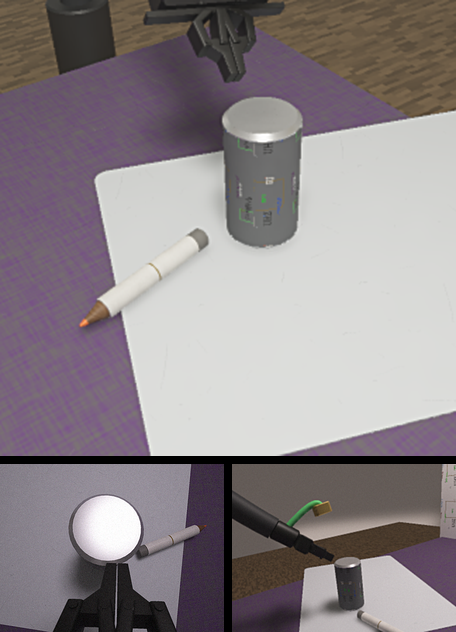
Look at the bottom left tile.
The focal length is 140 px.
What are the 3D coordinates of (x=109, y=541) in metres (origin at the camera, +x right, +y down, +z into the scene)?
(-0.002, -0.006, 0.120)

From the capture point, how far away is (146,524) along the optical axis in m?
0.258

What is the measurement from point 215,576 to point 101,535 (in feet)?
0.806

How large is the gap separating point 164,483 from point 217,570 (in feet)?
0.626

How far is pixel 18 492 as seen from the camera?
24.6 cm

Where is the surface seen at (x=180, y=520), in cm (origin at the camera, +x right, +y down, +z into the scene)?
(12.8, -5.2, 26.7)

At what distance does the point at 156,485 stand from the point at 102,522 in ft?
0.677

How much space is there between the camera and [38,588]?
221 millimetres

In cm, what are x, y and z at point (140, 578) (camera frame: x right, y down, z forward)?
(4.8, 5.1, 23.9)

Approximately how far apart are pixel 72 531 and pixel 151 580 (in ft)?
0.561

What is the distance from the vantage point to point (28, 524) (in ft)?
0.779

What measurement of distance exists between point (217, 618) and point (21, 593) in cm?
31.7

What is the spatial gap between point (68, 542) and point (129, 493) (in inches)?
5.60

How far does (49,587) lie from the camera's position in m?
0.223

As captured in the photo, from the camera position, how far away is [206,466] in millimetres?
299

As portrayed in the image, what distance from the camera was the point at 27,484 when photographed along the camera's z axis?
25.0 cm

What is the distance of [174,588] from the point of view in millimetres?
242

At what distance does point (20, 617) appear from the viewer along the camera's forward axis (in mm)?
212
